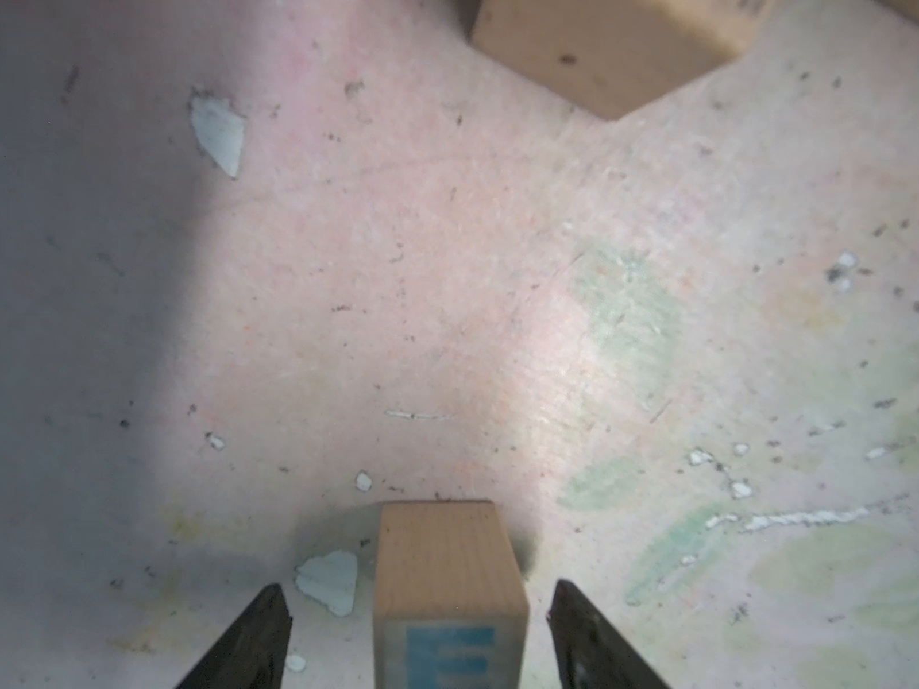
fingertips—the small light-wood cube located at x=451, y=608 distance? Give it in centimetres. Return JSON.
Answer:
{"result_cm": 3.0}
